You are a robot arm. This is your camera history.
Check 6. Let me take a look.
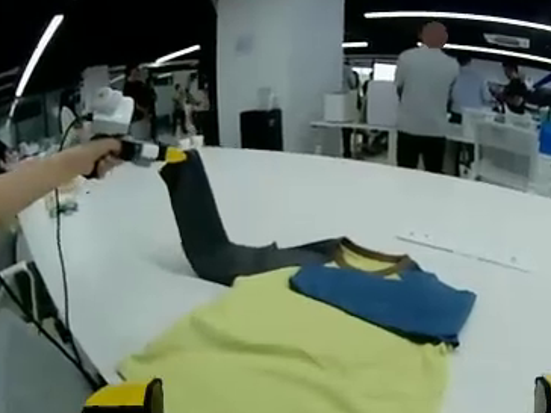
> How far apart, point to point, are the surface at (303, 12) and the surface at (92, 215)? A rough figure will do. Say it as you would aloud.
Two hundred eighty-seven centimetres.
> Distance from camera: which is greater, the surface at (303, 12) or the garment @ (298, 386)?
The surface at (303, 12).
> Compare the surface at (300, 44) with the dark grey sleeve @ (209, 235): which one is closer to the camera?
The dark grey sleeve @ (209, 235).
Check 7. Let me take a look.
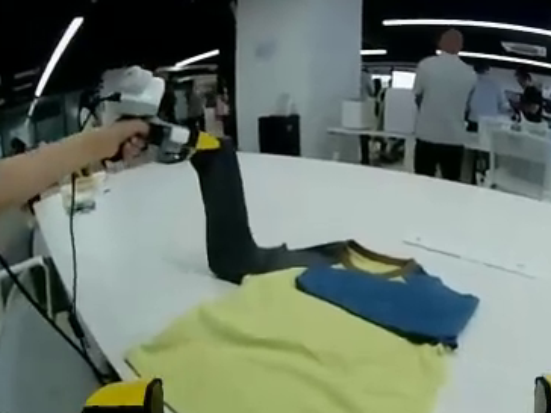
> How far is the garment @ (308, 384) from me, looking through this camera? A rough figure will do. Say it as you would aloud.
Thirty-two centimetres.
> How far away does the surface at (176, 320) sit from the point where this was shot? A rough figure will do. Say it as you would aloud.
Forty-three centimetres.
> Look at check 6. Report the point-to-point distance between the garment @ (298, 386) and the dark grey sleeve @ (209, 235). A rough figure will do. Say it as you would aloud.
Thirty-three centimetres.
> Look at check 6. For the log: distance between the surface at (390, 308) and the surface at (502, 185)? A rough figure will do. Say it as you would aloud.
One hundred seventy-four centimetres.
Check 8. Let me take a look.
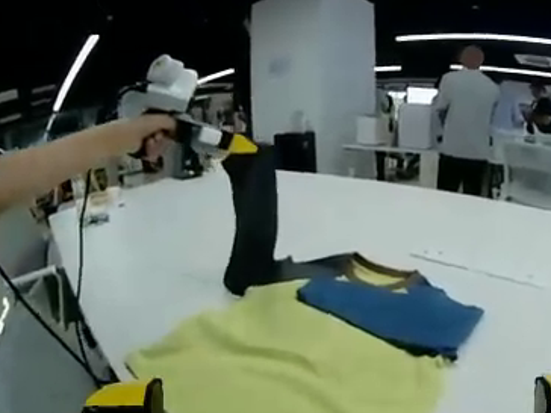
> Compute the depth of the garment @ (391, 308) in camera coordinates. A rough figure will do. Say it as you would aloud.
Forty-four centimetres.
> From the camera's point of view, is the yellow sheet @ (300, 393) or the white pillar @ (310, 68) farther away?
The white pillar.
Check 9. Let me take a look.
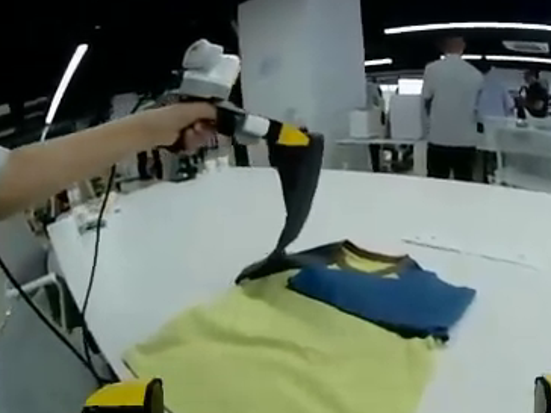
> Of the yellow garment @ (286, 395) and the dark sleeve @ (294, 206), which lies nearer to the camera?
The yellow garment.
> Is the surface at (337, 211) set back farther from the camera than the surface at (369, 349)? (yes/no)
Yes.
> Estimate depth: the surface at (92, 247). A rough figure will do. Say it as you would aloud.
Ninety-three centimetres.
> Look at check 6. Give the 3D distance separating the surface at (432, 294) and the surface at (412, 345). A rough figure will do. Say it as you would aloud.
Eleven centimetres.
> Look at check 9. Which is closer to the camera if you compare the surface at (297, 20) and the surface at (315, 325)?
The surface at (315, 325).
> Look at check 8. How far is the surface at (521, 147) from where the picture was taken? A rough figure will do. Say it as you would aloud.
One hundred fifty-two centimetres.
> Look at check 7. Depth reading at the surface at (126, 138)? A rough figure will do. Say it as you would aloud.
Forty-four centimetres.
